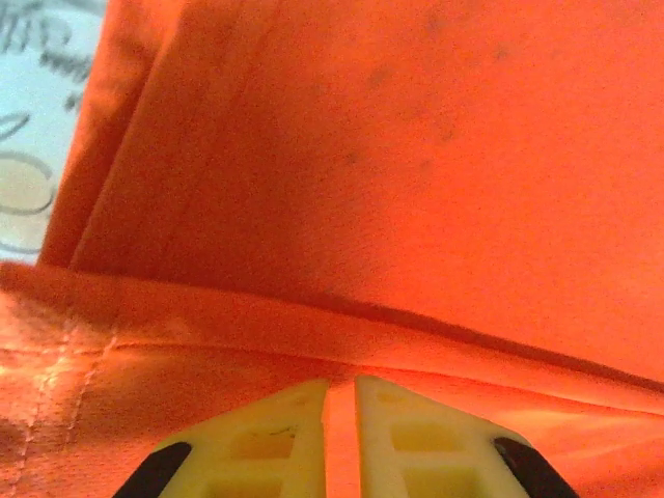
<question>what's the gap in depth from pixel [43, 202] to pixel [223, 402]
Give it in millimeters. A rough figure will do.</question>
<answer>20 mm</answer>
<question>what's the gap in depth from pixel [165, 111] to the orange cloth at [415, 187]
[a] 27 mm
[b] 9 mm
[c] 15 mm</question>
<answer>[a]</answer>
<question>What's the camera depth reading for pixel [426, 110]?
[a] 93 mm
[b] 200 mm
[c] 430 mm
[d] 43 mm</question>
<answer>[a]</answer>
